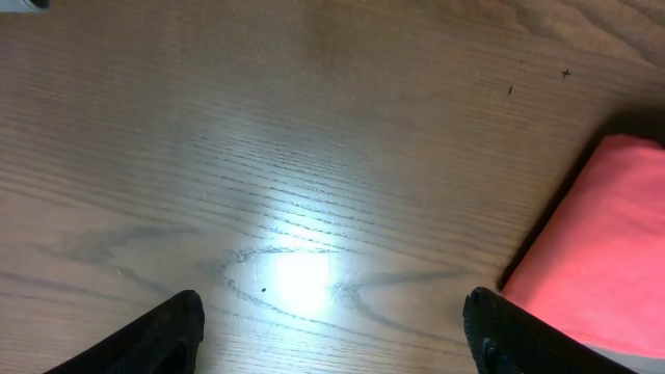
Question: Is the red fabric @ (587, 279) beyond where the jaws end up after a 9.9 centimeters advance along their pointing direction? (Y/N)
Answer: Y.

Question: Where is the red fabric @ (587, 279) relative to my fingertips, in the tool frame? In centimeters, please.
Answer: Right 19.2 centimeters / down 10.2 centimeters / forward 12.6 centimeters.

